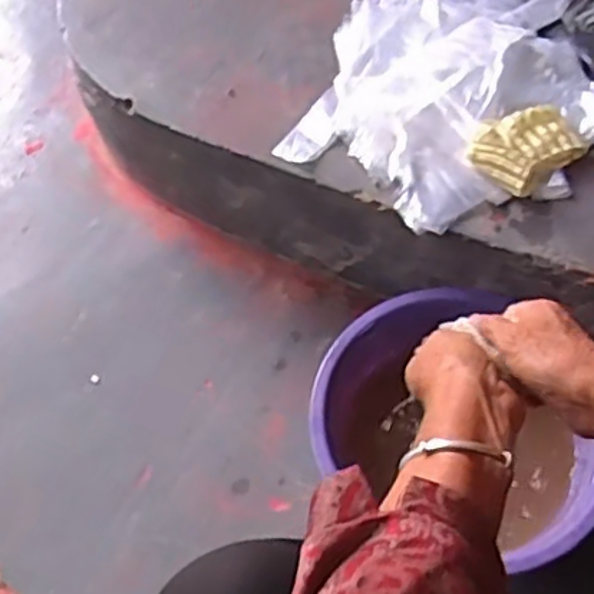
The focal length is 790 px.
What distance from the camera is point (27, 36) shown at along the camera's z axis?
3.965ft

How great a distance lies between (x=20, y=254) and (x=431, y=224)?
533mm

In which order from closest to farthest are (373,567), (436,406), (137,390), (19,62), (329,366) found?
(373,567) → (436,406) → (329,366) → (137,390) → (19,62)

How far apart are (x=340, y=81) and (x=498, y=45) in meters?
0.181

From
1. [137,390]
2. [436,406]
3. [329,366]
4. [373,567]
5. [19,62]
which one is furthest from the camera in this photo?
[19,62]

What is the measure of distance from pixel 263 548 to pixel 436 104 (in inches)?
23.03

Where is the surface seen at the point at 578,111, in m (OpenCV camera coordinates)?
(0.312, -0.206, 0.873)

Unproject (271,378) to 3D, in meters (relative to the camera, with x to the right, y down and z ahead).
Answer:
(-0.029, 0.094, 0.920)

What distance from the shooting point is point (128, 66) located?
2.975ft

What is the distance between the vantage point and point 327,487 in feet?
1.289

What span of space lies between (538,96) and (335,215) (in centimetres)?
26.7

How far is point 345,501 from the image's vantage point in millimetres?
387

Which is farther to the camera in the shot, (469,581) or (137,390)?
(137,390)

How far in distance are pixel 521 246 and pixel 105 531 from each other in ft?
1.702

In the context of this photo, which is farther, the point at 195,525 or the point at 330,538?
the point at 195,525

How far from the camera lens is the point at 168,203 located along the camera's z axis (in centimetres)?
102.9

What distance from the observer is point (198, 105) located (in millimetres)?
891

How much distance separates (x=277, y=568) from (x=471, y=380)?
0.492 ft

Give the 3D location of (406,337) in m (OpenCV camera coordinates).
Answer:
(0.113, 0.042, 0.816)

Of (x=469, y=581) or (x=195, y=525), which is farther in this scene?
(x=195, y=525)

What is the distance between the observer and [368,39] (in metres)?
0.942

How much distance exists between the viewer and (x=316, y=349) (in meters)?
0.926

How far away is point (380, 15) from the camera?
96.8 cm
